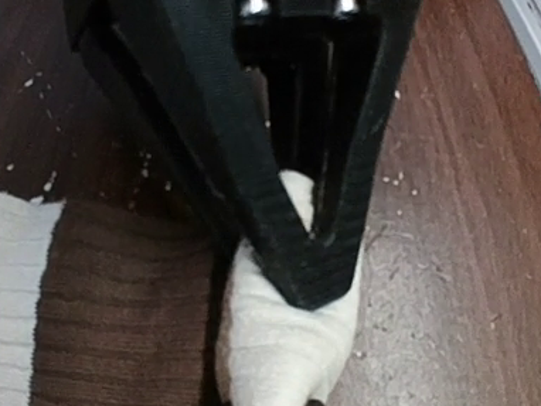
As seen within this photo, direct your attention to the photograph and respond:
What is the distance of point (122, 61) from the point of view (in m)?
0.098

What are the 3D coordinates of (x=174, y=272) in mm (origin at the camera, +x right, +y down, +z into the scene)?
(-24, 17, 116)

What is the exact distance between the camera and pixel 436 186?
5.79 inches

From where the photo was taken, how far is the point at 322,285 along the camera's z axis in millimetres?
101

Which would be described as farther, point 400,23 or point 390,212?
point 390,212

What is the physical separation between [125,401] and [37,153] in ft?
0.261

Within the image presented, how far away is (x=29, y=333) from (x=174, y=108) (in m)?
0.067

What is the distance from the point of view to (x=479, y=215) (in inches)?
5.64

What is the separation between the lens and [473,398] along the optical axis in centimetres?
11.3

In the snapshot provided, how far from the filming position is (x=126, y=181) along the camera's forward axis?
0.133 metres

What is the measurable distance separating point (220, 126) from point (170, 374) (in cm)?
5.8

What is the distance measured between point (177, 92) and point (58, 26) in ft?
0.377

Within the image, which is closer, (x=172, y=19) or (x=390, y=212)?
(x=172, y=19)

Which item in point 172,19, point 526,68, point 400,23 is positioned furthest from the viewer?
point 526,68

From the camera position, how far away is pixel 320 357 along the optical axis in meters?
0.095

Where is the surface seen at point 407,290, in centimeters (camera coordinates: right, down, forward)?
(3.8, 2.5, 12.7)

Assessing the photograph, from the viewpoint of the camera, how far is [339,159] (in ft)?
0.329

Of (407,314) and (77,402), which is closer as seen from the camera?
(77,402)

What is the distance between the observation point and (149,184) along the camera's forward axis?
134 millimetres

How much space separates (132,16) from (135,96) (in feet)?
0.086

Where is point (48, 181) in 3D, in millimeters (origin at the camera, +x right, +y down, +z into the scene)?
(-65, -6, 129)

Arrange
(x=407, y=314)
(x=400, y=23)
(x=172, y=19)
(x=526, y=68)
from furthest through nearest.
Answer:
(x=526, y=68) → (x=407, y=314) → (x=400, y=23) → (x=172, y=19)

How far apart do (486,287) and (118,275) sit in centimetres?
10.4
